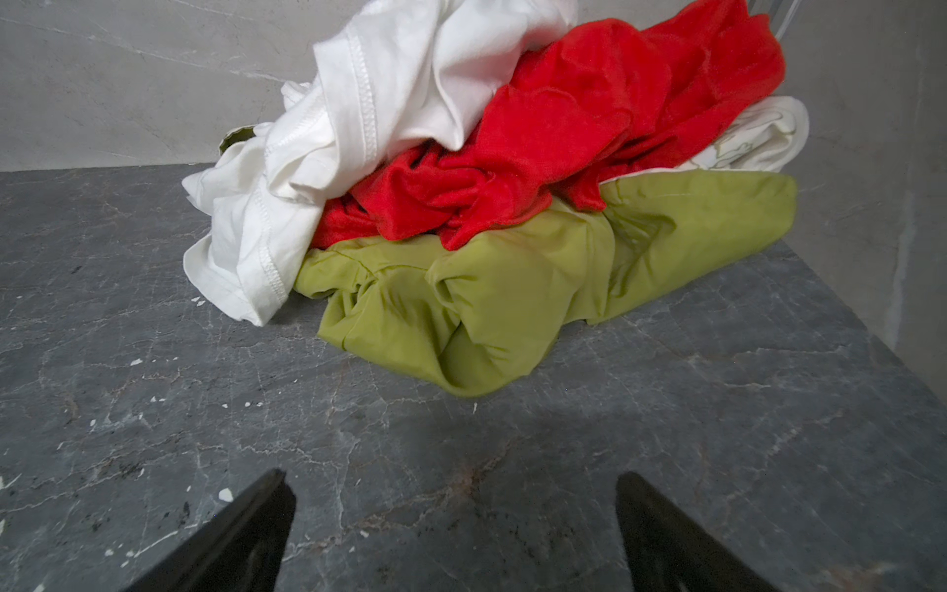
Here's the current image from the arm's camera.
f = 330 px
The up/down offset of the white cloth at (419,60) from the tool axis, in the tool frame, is 109 mm up.
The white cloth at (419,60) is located 160 mm from the end effector's fingertips.
